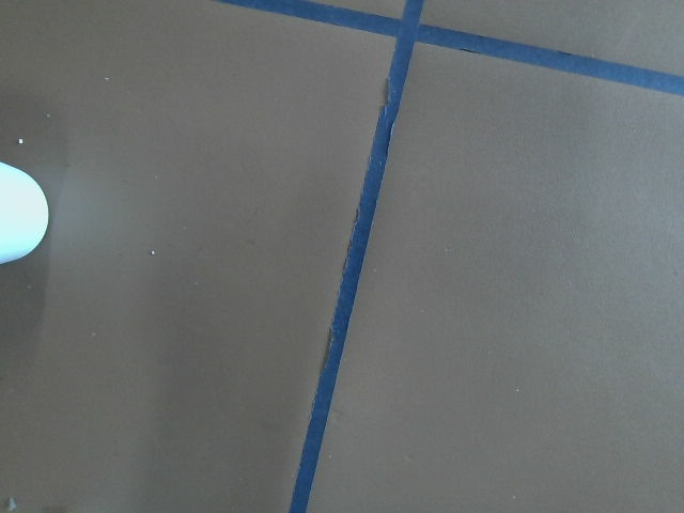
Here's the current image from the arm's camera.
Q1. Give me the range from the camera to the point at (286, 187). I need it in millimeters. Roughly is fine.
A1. 291

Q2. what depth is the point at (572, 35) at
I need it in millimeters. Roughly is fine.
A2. 279

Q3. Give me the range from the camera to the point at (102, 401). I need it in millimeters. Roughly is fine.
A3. 302

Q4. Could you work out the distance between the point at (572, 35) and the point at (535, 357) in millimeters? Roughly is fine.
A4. 185

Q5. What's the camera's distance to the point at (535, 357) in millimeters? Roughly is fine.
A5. 288

